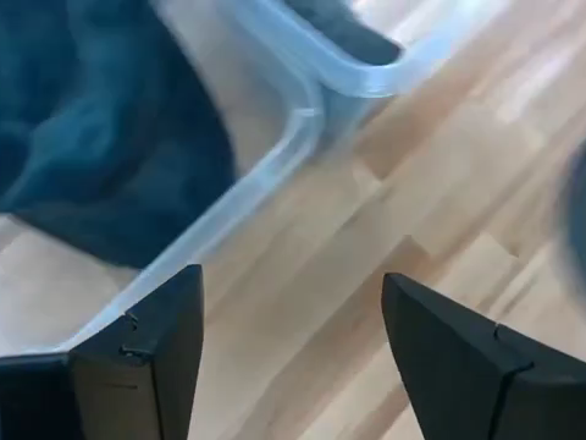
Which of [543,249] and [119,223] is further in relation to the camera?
[543,249]

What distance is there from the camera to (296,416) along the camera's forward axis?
0.300 meters

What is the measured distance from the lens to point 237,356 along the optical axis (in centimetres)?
30.6

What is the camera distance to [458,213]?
1.126ft

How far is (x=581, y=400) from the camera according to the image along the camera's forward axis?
0.151ft

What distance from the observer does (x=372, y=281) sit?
32.6 cm

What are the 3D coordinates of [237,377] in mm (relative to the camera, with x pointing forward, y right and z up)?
(303, -43, -121)

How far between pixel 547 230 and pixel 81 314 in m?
0.393

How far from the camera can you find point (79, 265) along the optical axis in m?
0.311

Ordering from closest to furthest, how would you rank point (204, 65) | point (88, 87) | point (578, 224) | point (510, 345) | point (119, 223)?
point (510, 345) → point (88, 87) → point (119, 223) → point (578, 224) → point (204, 65)

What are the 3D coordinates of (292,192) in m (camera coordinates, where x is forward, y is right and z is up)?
(0.337, -0.001, 0.023)

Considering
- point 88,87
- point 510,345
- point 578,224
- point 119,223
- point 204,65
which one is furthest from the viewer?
point 204,65

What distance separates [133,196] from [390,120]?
236 mm

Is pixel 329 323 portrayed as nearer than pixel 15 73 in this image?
No

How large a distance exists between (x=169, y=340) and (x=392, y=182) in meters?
0.302

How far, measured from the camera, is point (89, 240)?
23.6 centimetres

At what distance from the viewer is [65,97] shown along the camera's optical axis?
18.0 centimetres

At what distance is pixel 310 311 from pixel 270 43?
8.00 inches

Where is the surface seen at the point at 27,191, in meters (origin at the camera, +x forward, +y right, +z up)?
(0.175, -0.122, 0.013)

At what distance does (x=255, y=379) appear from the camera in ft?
0.995

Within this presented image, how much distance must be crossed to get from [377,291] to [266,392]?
11.9cm

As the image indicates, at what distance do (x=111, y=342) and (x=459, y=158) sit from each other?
0.348 meters
